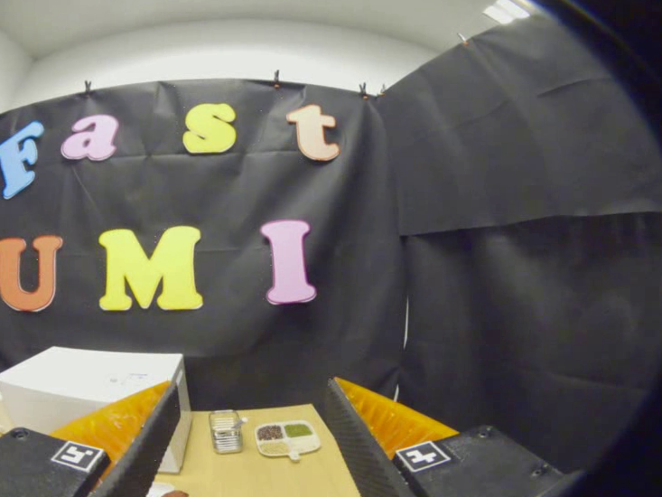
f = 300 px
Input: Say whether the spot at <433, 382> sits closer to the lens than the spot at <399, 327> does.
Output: Yes.
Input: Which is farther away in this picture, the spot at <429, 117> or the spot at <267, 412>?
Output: The spot at <429, 117>.
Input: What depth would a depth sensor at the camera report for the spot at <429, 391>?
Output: 850 mm.
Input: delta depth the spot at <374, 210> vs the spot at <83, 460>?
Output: 1008 mm.
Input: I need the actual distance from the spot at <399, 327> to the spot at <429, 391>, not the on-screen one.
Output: 293 mm.
